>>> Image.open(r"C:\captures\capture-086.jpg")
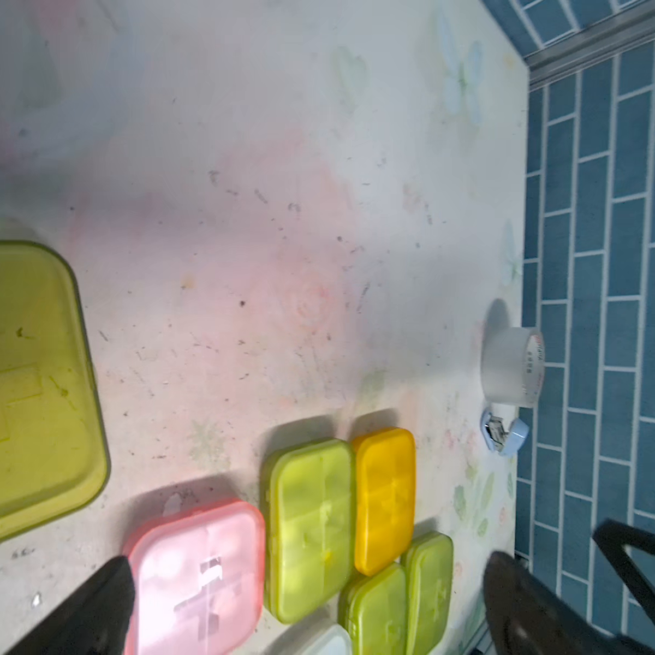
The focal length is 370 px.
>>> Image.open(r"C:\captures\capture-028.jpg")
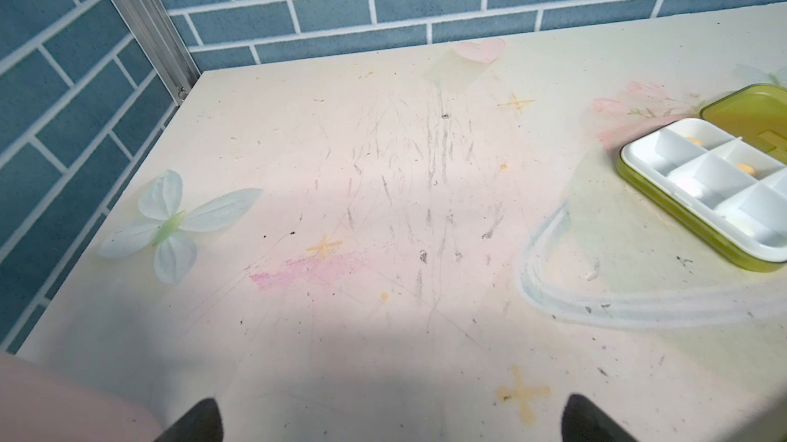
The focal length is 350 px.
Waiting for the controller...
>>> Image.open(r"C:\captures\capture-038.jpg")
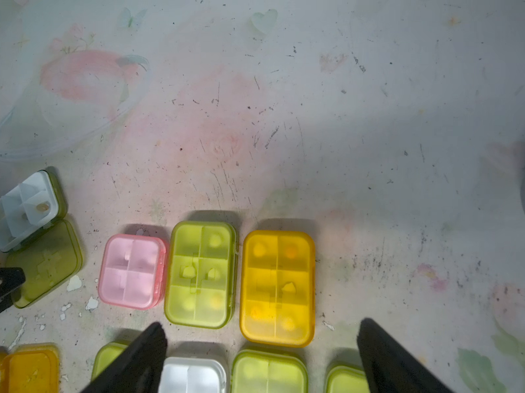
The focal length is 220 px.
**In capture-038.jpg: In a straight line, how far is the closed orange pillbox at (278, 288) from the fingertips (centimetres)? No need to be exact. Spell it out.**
twelve centimetres

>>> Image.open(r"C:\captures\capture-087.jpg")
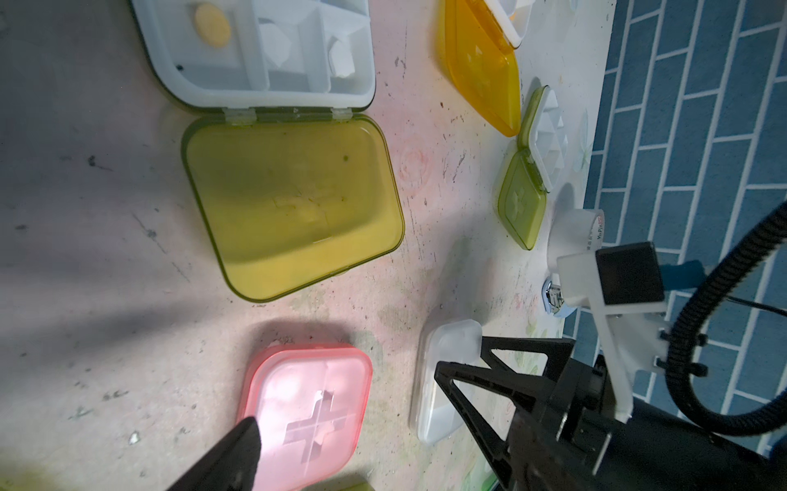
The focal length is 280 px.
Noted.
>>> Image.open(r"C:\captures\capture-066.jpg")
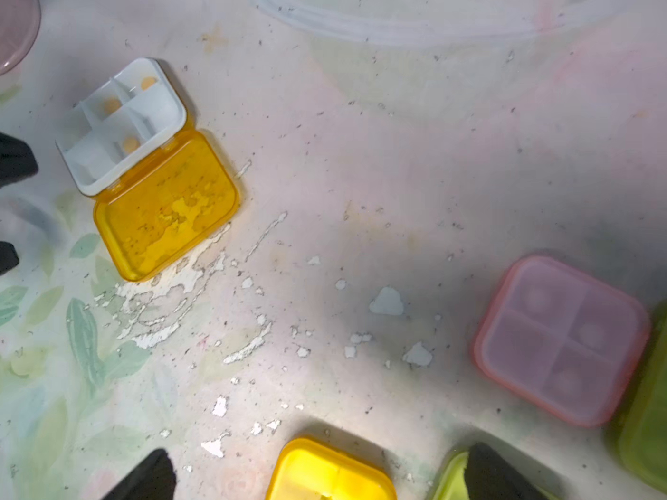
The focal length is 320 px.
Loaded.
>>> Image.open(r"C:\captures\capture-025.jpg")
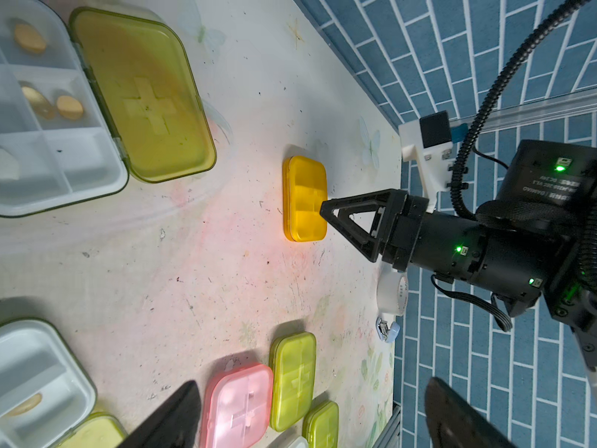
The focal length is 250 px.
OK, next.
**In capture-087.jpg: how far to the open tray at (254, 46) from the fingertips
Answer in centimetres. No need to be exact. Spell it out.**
fourteen centimetres

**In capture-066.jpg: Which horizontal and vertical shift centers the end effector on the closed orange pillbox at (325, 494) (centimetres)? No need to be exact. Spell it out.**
right one centimetre, down ten centimetres

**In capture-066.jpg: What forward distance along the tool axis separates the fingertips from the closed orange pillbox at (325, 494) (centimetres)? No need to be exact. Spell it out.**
five centimetres

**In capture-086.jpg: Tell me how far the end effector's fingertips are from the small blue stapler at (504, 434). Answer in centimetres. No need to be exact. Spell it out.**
forty-five centimetres

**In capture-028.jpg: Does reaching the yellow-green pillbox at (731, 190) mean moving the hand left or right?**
right

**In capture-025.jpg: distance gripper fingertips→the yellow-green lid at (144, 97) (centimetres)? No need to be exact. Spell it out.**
twenty-one centimetres

